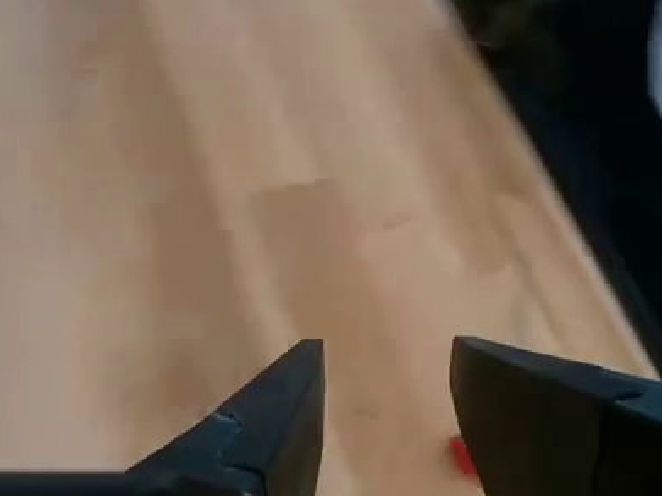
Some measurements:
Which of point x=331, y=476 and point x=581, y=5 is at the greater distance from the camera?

point x=581, y=5

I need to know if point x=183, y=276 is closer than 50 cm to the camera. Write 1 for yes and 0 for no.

1

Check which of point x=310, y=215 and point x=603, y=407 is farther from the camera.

point x=310, y=215

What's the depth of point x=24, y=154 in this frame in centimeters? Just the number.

24.6

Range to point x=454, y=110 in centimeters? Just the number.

33.7

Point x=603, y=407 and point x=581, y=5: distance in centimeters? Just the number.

34.3

